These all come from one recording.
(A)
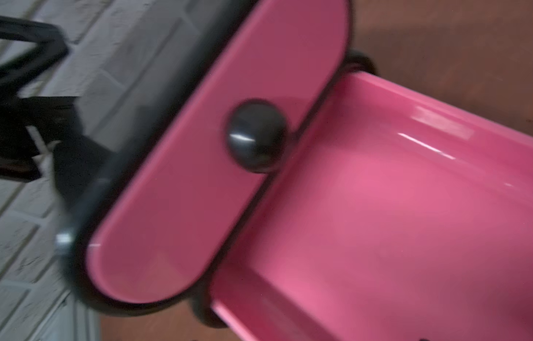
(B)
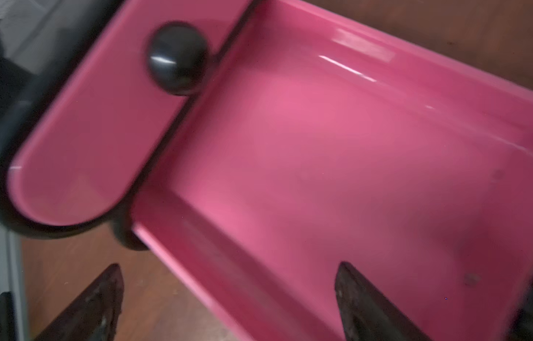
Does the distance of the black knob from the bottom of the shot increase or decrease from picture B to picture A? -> Decrease
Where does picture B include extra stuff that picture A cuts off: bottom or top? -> Bottom
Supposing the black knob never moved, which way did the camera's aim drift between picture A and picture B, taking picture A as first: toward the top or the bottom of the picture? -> The bottom
